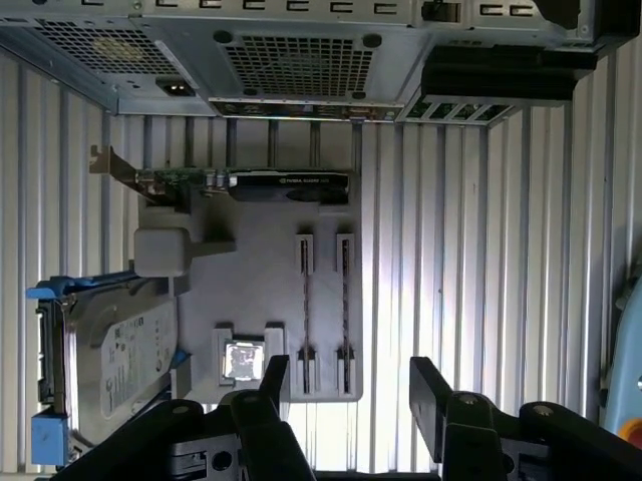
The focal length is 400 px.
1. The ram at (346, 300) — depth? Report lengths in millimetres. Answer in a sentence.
Seen from the camera, the ram at (346, 300) lies at a depth of 369 millimetres.
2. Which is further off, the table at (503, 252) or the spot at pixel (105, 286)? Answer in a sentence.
Of the two, the table at (503, 252) and the spot at pixel (105, 286), the farther is the table at (503, 252).
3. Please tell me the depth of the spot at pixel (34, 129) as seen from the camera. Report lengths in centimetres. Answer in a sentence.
In camera coordinates, the spot at pixel (34, 129) has a depth of 36.9 centimetres.
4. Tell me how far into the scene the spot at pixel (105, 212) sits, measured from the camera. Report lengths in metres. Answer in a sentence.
From where the picture was taken, the spot at pixel (105, 212) is about 0.372 metres away.
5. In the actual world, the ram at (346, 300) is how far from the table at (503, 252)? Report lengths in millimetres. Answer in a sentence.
A string stretched from the ram at (346, 300) to the table at (503, 252) would measure 155 millimetres.
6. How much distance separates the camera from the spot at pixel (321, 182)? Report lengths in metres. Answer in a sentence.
Looking through the camera, the spot at pixel (321, 182) is about 0.294 metres away.
